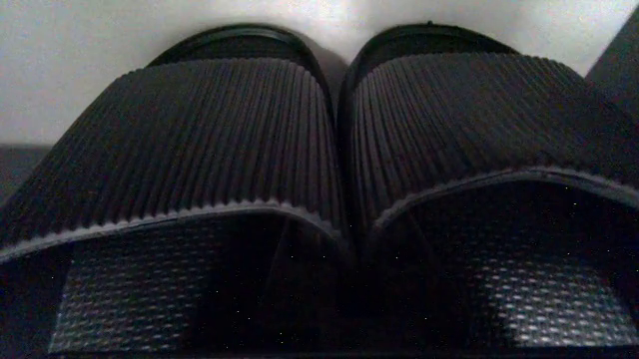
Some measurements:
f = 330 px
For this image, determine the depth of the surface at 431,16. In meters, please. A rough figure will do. 0.17 m
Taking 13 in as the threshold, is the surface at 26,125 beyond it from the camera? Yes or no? no
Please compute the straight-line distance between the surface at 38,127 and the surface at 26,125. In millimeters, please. 7 mm
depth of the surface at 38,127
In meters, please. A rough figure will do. 0.20 m
